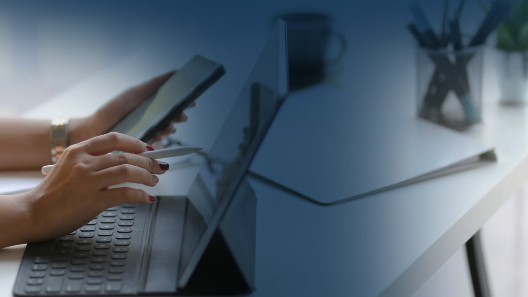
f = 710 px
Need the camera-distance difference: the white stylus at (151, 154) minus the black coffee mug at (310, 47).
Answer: about -27.4 cm
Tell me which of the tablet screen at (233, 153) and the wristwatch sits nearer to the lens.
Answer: the tablet screen
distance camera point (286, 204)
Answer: about 70.1 cm
